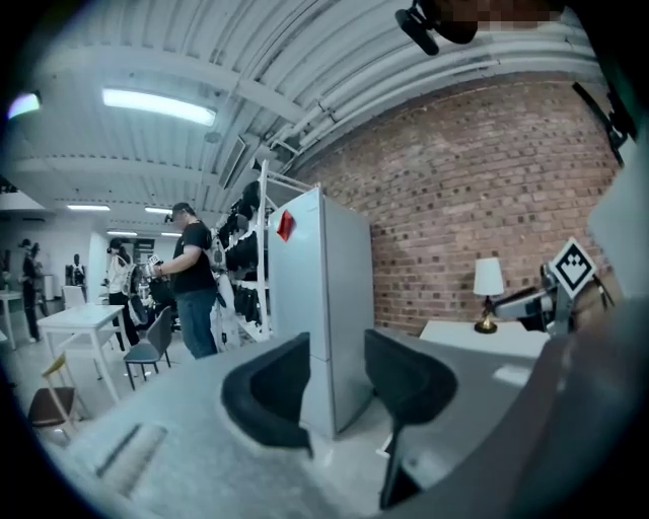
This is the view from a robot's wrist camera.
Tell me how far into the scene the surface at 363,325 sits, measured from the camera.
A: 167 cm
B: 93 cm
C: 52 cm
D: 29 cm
B
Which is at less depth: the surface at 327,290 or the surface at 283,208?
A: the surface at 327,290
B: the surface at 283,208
A
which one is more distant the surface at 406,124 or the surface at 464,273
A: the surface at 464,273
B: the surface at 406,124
B
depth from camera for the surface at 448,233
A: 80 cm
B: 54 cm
A
